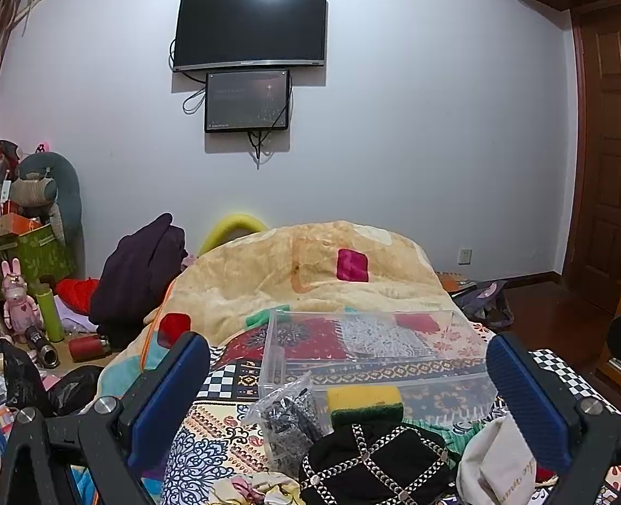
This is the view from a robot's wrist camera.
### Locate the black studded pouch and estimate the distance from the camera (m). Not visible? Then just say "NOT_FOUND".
[375, 472], 0.21 m

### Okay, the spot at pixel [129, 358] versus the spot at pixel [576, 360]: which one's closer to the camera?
the spot at pixel [129, 358]

